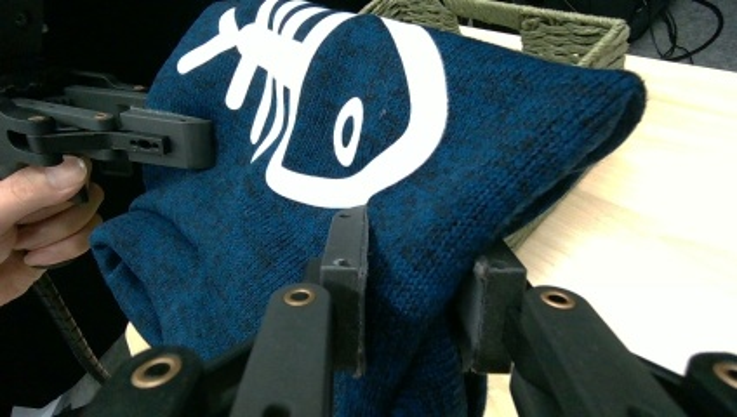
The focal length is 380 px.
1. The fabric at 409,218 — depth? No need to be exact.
9 centimetres
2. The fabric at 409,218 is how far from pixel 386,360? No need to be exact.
3 centimetres
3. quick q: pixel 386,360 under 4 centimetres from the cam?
no
